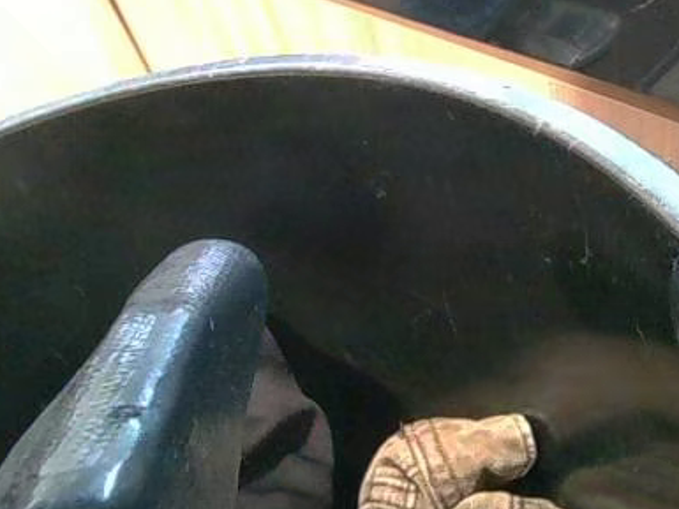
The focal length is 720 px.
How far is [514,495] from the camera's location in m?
0.226

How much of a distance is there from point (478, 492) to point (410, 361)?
1.96 inches

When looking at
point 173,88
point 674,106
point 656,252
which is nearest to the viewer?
point 656,252

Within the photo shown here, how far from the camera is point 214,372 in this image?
0.262 ft

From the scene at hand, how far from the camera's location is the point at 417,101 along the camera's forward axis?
17.6 cm

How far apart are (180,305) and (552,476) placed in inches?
6.85

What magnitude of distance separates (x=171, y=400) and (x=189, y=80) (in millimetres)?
154

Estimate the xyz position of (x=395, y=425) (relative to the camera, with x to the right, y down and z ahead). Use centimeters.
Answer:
(2.1, 6.1, 26.3)

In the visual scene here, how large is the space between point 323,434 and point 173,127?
0.375ft

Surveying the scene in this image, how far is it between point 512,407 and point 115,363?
18.0 centimetres

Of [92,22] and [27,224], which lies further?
[92,22]

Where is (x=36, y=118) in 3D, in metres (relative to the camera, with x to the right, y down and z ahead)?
(-0.092, -0.042, 0.224)

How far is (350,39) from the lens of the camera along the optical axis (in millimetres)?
662

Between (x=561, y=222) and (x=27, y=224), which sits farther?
(x=27, y=224)

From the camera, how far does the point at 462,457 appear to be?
0.754 ft

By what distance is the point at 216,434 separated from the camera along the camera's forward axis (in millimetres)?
80

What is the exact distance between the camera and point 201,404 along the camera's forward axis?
0.075 m

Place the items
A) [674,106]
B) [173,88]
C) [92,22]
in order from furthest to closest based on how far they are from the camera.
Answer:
[92,22] → [674,106] → [173,88]

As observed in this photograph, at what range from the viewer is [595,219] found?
0.473 ft

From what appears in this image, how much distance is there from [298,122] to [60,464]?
6.02 inches

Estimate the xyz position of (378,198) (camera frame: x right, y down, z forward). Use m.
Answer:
(0.012, -0.017, 0.211)

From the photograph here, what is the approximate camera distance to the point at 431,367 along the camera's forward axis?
24.9 centimetres

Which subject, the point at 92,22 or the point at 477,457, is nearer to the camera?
the point at 477,457
